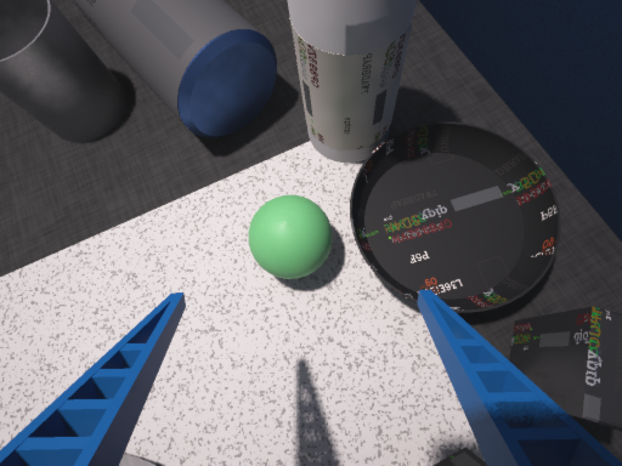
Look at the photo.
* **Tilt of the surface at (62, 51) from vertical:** 0 degrees
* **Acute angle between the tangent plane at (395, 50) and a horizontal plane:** 89 degrees
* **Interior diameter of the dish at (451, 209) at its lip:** 9.9 cm
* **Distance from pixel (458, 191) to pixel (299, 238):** 9.8 cm
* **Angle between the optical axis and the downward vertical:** 19 degrees
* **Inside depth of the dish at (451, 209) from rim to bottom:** 1.8 cm
